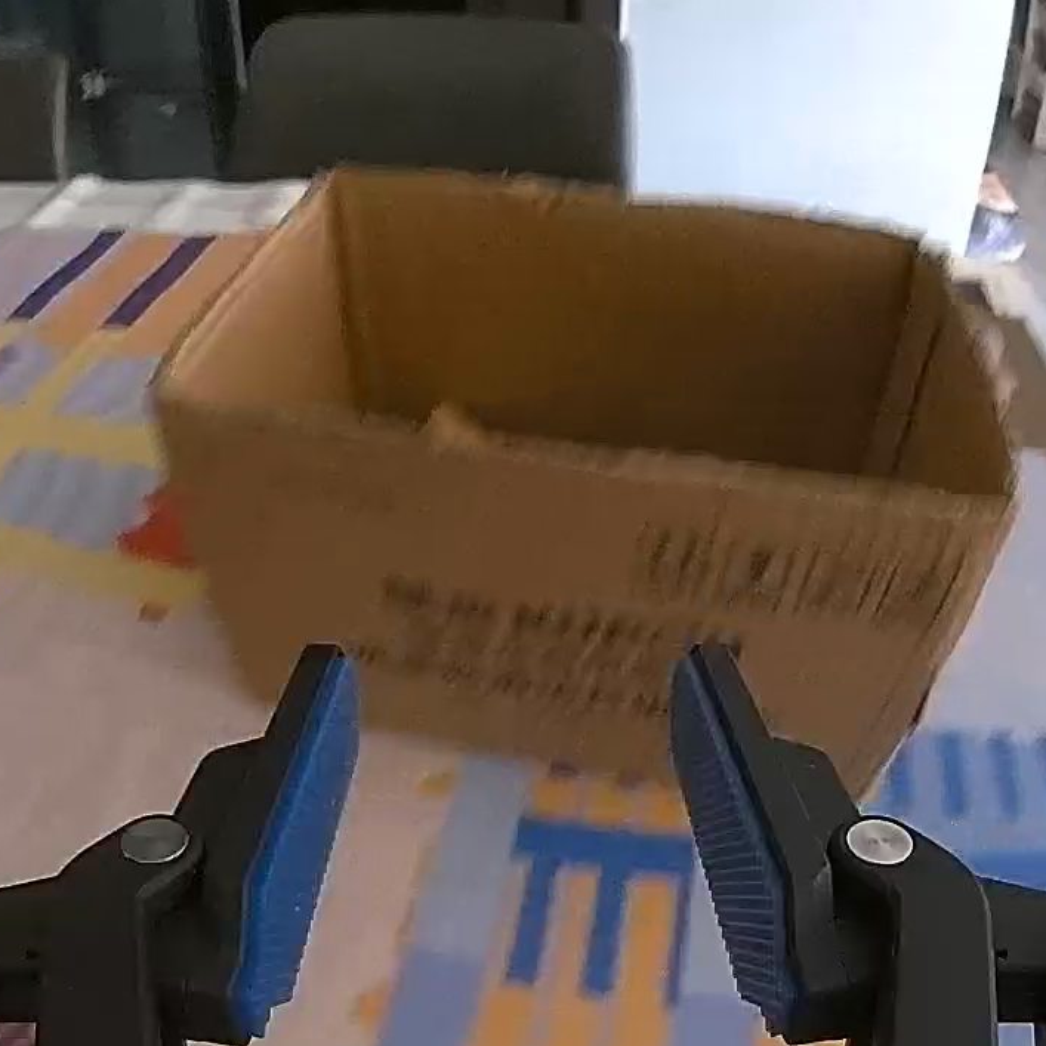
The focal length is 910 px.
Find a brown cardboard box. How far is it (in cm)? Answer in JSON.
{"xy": [472, 483], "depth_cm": 22.5}
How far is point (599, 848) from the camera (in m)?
0.286
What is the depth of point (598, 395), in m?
0.380
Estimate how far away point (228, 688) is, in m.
0.338
